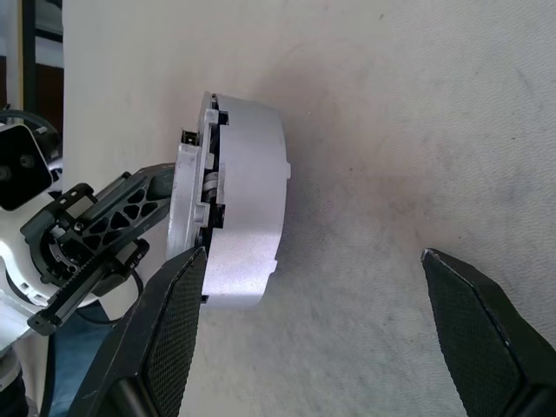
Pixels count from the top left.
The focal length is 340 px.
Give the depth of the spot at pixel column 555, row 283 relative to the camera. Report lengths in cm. 8.6 cm.
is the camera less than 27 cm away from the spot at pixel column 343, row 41 Yes.
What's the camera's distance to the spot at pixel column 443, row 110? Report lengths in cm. 10.2 cm.
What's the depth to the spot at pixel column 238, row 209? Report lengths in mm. 109 mm.
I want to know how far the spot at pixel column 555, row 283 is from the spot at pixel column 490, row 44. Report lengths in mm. 65 mm.
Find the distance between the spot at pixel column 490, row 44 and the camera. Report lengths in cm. 9.2 cm.
